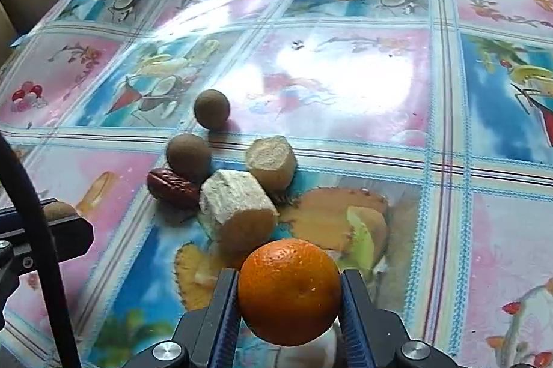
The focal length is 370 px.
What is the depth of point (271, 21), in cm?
29.8
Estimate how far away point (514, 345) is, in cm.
10.9
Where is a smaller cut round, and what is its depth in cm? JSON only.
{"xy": [271, 160], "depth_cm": 17.4}
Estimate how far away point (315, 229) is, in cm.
16.3
